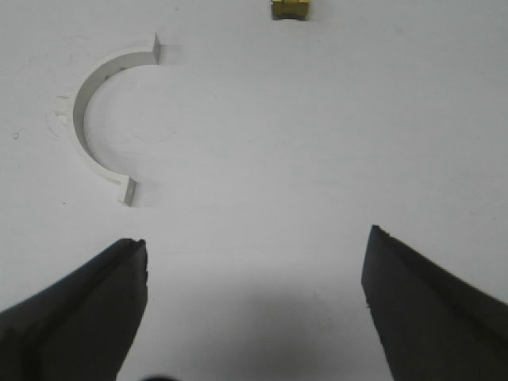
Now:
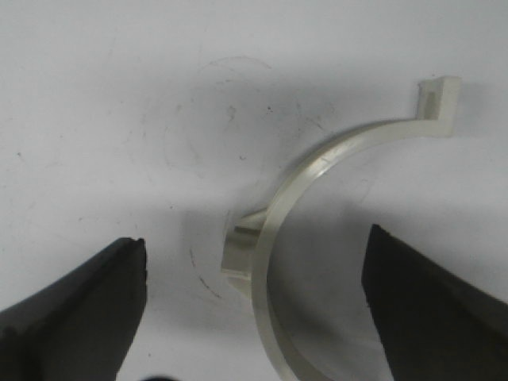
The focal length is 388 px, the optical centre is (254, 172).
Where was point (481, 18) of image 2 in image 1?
[180, 23]
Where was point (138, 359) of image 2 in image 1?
[13, 166]
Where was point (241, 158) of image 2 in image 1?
[75, 74]
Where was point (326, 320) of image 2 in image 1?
[111, 143]
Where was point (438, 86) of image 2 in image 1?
[156, 41]
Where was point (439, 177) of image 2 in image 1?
[164, 80]
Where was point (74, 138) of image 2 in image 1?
out of view
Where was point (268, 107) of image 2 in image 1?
[89, 55]
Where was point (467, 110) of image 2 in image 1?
[175, 55]
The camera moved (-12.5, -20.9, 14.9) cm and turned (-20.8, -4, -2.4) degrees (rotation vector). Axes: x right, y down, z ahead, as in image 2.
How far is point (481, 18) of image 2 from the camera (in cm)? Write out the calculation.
Match in image 1: (180, 23)
Lens distortion: small
Corrected for the turn = (180, 23) rotated by (20.8, 4, 2.4) degrees = (204, -175)
Parallax in x = 204 - 481 = -277 px
Pixels from centre = 204 - 254 = -50 px
Depth = (focal length · move right - pixels from centre · move ahead) / parallax = (388 · (-12.5) - (-50) · 14.9) / (-277) = (-4850 - (-745)) / (-277) = -4105 / (-277) = 14.8 cm
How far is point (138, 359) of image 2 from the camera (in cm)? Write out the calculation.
Match in image 1: (13, 166)
Lens distortion: small
Corrected for the turn = (13, 166) rotated by (20.8, 4, 2.4) degrees = (36, 11)
Parallax in y = 11 - 359 = -348 px
Pixels from centre = 11 - 172 = -161 px
Depth = (focal length · move down - pixels from centre · move ahead) / parallax = (388 · (-20.9) - (-161) · 14.9) / (-348) = (-8109.2 - (-2398.9)) / (-348) = -5710.3 / (-348) = 16.4 cm
